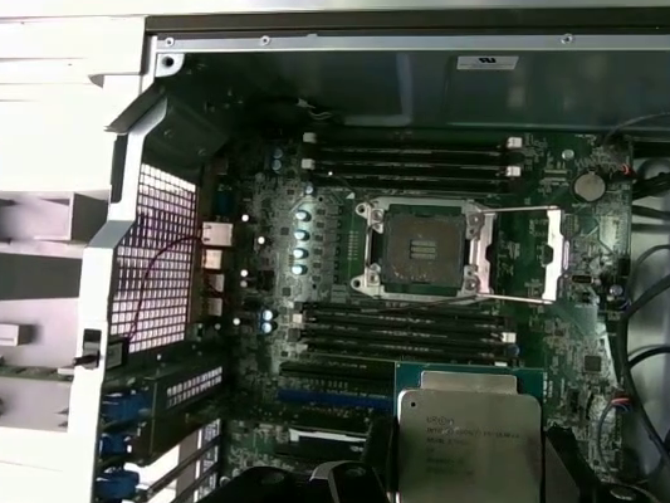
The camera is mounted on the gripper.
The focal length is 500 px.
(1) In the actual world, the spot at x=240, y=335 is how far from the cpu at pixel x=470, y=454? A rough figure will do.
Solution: 26cm
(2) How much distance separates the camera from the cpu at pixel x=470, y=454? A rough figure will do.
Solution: 14cm
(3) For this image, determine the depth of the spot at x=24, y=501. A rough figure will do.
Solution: 42cm
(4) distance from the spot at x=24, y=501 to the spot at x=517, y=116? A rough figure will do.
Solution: 49cm
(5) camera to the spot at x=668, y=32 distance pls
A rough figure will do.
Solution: 20cm
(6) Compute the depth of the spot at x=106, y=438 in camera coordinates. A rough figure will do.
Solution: 27cm
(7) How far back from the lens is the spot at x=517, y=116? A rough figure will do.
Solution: 33cm
